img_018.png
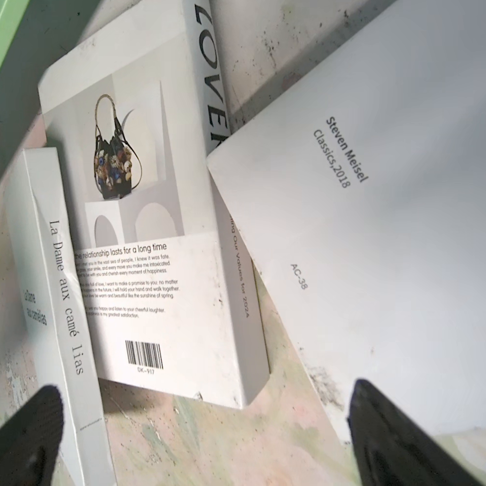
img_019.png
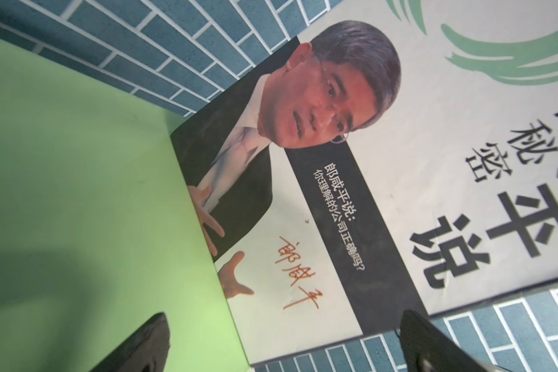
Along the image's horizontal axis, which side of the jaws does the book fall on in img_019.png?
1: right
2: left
1

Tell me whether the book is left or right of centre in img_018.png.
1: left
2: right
1

